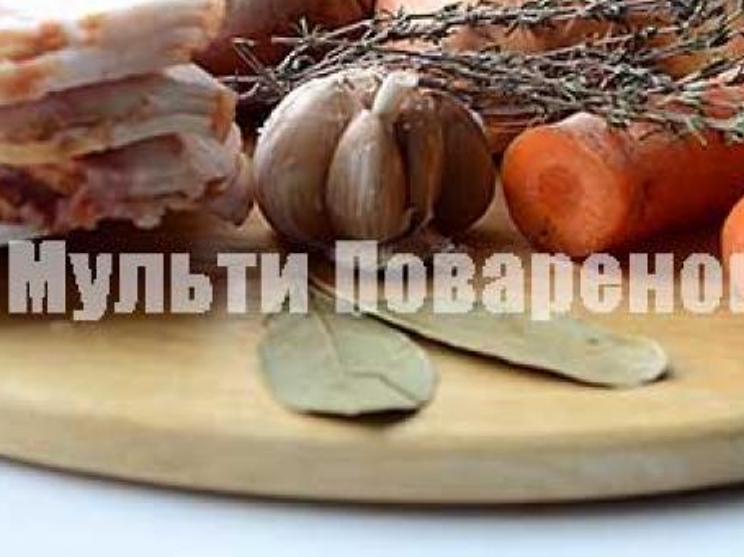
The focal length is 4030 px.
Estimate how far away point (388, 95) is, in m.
0.89
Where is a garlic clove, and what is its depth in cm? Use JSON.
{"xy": [303, 157], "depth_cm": 89.2}
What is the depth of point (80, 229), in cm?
89.7
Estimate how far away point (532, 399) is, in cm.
83.3
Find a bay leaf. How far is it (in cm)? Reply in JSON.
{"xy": [533, 343], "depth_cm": 85.3}
